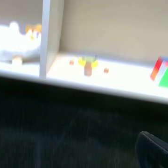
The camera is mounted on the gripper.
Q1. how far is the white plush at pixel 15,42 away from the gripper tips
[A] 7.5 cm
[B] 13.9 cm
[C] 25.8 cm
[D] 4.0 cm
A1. C

